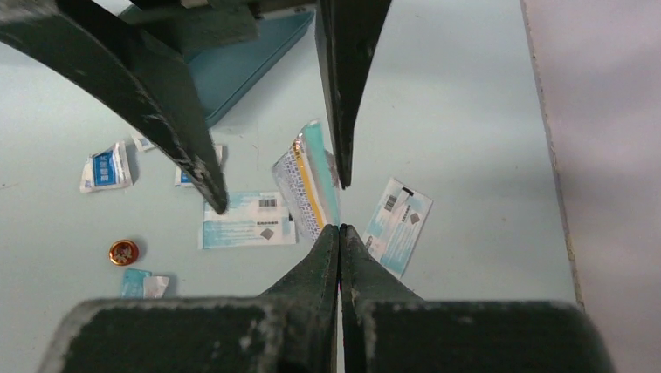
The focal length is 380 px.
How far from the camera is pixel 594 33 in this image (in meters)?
0.446

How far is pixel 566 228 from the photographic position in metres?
0.483

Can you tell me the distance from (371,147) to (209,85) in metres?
0.205

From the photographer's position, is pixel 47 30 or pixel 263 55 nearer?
pixel 47 30

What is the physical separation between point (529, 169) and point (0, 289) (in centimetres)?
60.4

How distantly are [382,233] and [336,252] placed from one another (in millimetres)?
330

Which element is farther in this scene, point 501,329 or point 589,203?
point 589,203

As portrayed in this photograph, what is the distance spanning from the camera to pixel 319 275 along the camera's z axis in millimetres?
93

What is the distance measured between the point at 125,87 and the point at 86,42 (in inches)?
0.85

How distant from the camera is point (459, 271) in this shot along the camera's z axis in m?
0.441

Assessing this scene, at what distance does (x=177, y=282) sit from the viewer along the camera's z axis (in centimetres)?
38.5

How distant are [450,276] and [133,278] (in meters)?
0.345

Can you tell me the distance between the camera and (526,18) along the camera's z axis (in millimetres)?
560

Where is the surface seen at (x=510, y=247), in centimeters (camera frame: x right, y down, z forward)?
(22.5, 7.6, 46.1)

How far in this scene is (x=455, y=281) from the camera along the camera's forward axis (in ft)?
1.434

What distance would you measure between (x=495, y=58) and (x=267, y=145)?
35.1 centimetres

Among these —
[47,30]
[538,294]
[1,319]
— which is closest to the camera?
[47,30]

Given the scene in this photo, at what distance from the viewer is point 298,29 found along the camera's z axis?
460 millimetres

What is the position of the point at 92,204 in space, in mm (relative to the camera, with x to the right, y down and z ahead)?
(-244, 18, 390)

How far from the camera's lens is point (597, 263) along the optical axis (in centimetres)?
44.1

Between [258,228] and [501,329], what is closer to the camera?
[501,329]

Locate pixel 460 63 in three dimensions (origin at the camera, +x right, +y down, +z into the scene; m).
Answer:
(0.182, -0.172, 0.519)

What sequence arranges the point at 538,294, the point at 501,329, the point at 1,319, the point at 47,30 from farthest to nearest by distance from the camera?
the point at 538,294, the point at 1,319, the point at 47,30, the point at 501,329
